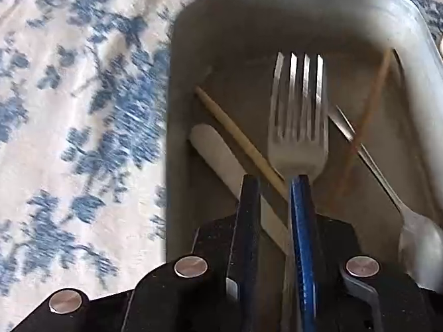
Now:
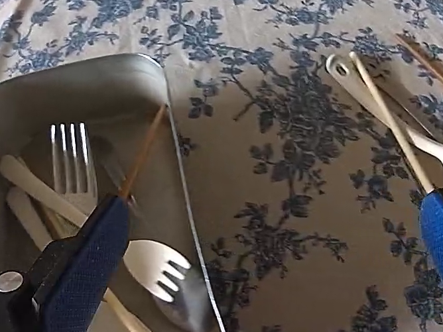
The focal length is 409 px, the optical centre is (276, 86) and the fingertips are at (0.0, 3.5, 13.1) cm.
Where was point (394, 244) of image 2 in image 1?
out of view
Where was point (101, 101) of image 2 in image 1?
[320, 34]
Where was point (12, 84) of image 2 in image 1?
out of view
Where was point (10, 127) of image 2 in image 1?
[198, 51]
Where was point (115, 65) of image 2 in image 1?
out of view
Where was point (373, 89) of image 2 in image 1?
out of view
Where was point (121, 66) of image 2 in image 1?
out of view
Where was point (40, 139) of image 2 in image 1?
[229, 70]
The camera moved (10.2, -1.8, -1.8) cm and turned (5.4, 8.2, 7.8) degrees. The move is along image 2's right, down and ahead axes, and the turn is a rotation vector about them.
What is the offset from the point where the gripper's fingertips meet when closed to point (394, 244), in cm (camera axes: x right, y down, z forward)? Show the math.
Same point in image 1: out of view, so can't triangulate
Depth ≈ 21.4 cm
Right of the camera ≈ 6.7 cm
Down from the camera ≈ 9.0 cm
From the fingertips = (right, down, depth) - fingertips = (6.7, 9.0, 21.4) - (0.0, 3.5, 13.1) = (6.7, 5.5, 8.3) cm
Would the fingertips close on that exact spot? no
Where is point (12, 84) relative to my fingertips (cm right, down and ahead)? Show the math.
Same point in image 1: out of view, so can't triangulate
Depth ≈ 21.3 cm
Right of the camera ≈ -16.2 cm
Down from the camera ≈ -0.1 cm
From the fingertips = (right, down, depth) - fingertips = (-16.2, -0.1, 21.3) - (0.0, 3.5, 13.1) = (-16.2, -3.6, 8.2) cm
Would the fingertips close on that exact spot? no
